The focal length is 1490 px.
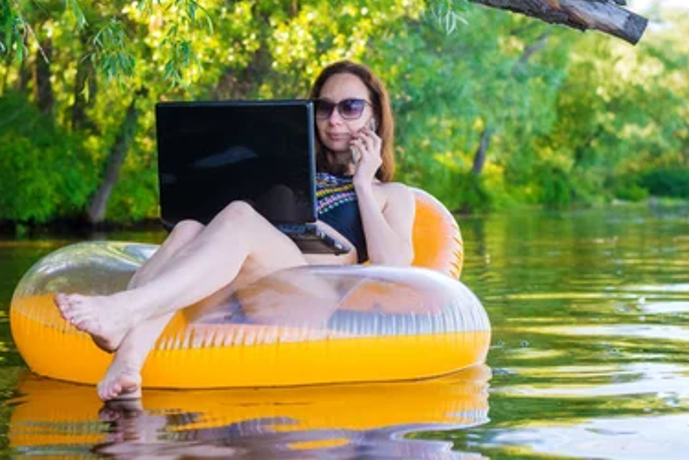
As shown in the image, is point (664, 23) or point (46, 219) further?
point (664, 23)

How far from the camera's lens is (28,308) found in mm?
6874

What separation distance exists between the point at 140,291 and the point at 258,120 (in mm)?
935

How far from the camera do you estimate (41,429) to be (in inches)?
207

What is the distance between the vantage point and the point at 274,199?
20.9 feet

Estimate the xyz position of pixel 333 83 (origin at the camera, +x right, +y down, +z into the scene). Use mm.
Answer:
(-51, -675, 6878)

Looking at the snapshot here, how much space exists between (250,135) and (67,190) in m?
20.6

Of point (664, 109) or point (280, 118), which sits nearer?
point (280, 118)

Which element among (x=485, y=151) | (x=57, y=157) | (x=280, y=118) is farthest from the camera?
(x=485, y=151)

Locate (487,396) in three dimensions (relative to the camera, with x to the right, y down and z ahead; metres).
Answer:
(0.58, 0.68, 6.10)

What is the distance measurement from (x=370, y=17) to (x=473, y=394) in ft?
56.6

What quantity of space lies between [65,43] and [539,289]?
12179 mm

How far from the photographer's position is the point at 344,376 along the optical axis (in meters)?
6.41

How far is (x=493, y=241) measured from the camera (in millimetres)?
21560

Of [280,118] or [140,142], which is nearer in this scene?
[280,118]

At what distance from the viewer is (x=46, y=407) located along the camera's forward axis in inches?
230

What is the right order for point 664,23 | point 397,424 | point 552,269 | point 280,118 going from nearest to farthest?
point 397,424
point 280,118
point 552,269
point 664,23

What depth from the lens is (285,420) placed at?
17.8ft

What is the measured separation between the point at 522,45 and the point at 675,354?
3246cm

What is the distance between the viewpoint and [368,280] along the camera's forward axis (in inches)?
255

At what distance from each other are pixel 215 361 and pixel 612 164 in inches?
1859

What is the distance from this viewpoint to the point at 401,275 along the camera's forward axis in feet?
21.7

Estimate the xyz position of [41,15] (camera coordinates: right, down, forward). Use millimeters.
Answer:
(-4663, -3295, 22718)
